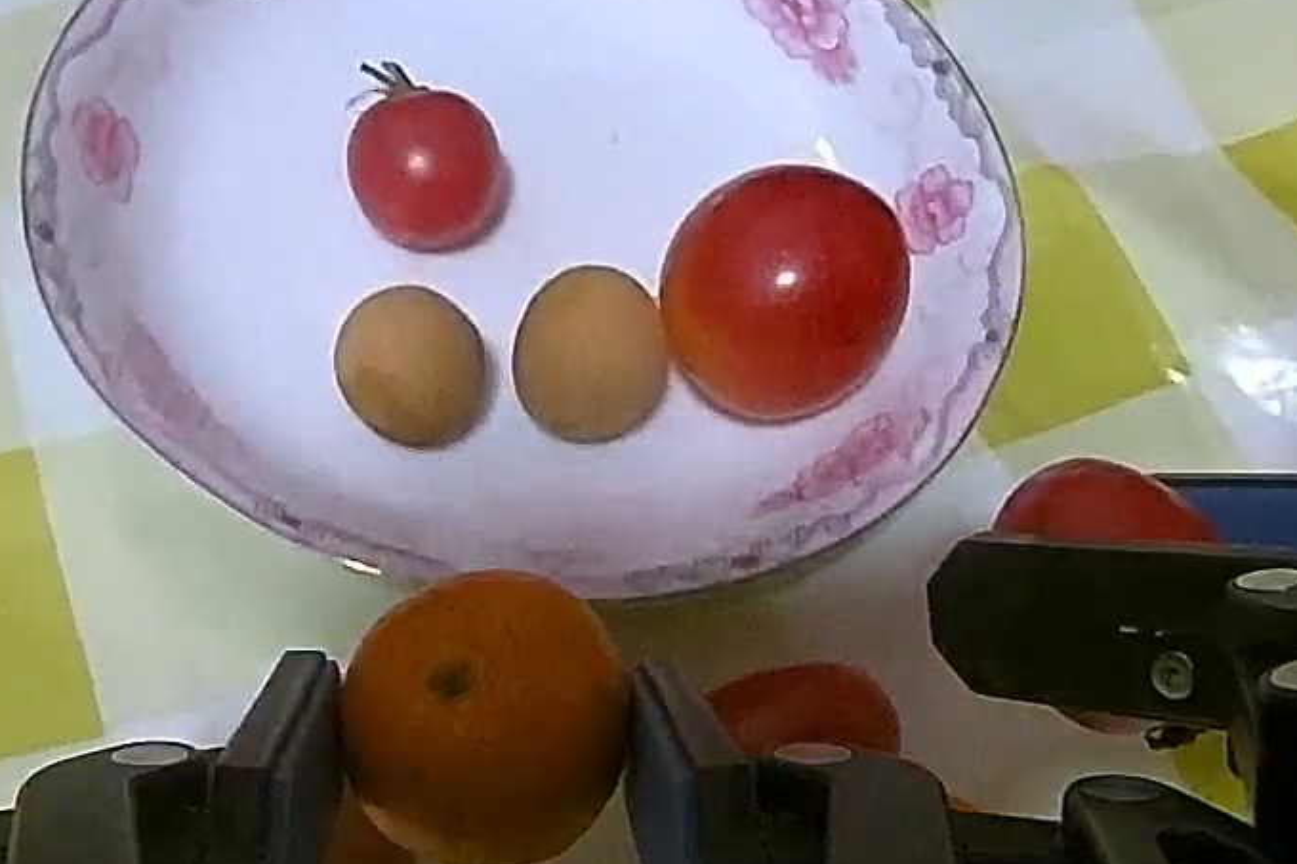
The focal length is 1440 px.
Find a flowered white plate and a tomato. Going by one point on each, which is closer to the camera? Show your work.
Flowered white plate: pixel (653, 33), depth ≈ 31.0 cm
Tomato: pixel (790, 273), depth ≈ 23.0 cm
Depths: 23.0 < 31.0
Answer: tomato
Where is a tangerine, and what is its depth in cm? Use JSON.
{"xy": [483, 704], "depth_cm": 14.0}
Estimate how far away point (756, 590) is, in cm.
24.7
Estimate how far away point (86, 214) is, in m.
0.25
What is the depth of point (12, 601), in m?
0.23
